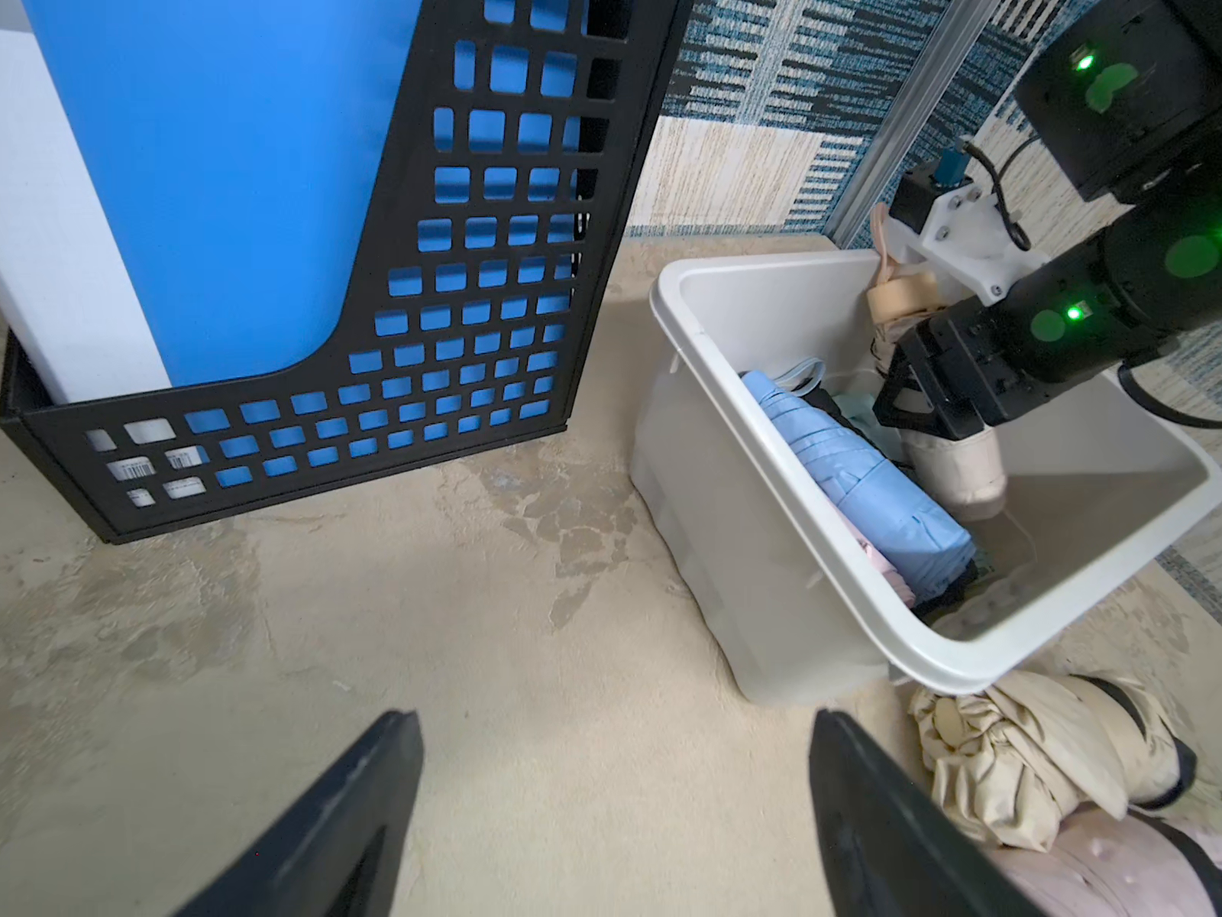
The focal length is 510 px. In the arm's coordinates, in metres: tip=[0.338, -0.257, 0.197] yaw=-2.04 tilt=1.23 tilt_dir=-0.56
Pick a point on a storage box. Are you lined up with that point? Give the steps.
Storage box: at (705, 507)
Where the gripper would land, going straight down: (518, 858)
Gap right in the image ≈ 0.072 m
Gap up in the image ≈ 0.134 m
Image right, in the arm's axes = (cos(yaw), sin(yaw)) = (cos(-2.04), sin(-2.04)) = (-0.452, -0.892)
Image up, in the arm's axes = (-sin(yaw), cos(yaw)) = (0.892, -0.452)
Move = gap right · image right + gap up · image up = 0.072 · (-0.452, -0.892) + 0.134 · (0.892, -0.452) = (0.087, -0.125) m
Goal = tip + move = (0.338, -0.257) + (0.087, -0.125) = (0.425, -0.382) m
Distance to move = √(0.087² + (-0.125)²) = 0.152 m
Lined up (within 0.02 m)? 0.152 ≥ 0.02, so no
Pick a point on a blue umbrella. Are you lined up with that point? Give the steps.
Blue umbrella: at (862, 477)
Where the gripper would land, going straight down: (518, 858)
Gap right in the image ≈ 0.159 m
Gap up in the image ≈ 0.153 m
Image right, in the arm's axes = (cos(yaw), sin(yaw)) = (cos(-2.04), sin(-2.04)) = (-0.452, -0.892)
Image up, in the arm's axes = (-sin(yaw), cos(yaw)) = (0.892, -0.452)
Move = gap right · image right + gap up · image up = 0.159 · (-0.452, -0.892) + 0.153 · (0.892, -0.452) = (0.065, -0.211) m
Goal = tip + move = (0.338, -0.257) + (0.065, -0.211) = (0.403, -0.468) m
Distance to move = √(0.065² + (-0.211)²) = 0.221 m
Lined up (within 0.02 m)? 0.221 ≥ 0.02, so no
